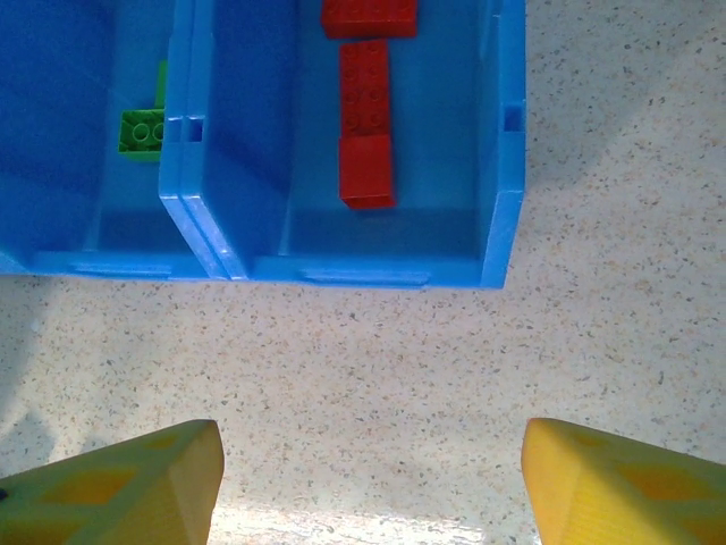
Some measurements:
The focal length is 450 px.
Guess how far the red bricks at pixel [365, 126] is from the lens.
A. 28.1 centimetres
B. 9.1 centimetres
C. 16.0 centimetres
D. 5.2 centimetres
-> A. 28.1 centimetres
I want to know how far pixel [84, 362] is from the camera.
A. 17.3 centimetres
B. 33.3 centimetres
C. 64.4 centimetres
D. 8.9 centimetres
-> B. 33.3 centimetres
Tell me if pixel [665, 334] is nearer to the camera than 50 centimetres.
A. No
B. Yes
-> B. Yes
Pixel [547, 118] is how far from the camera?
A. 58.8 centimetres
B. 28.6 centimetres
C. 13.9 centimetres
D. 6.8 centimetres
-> B. 28.6 centimetres
